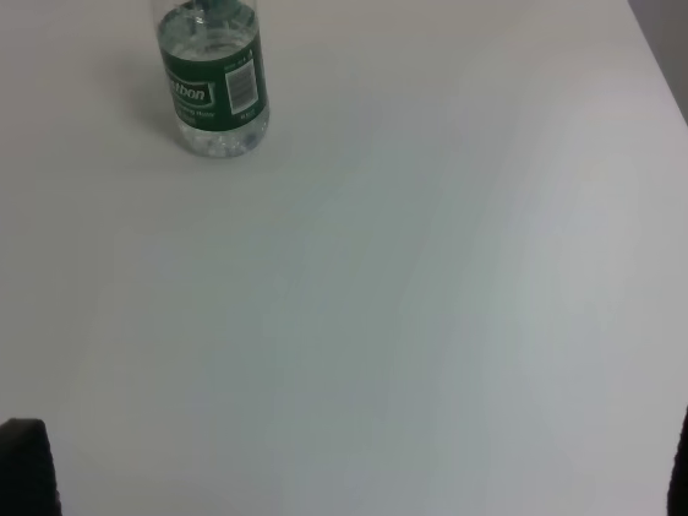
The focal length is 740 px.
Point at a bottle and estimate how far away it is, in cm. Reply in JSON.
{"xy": [208, 37], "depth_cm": 42.7}
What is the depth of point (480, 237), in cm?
44.4
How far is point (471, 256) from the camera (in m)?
0.43
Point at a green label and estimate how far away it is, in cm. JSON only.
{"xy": [219, 94], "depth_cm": 45.0}
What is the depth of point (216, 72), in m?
0.44
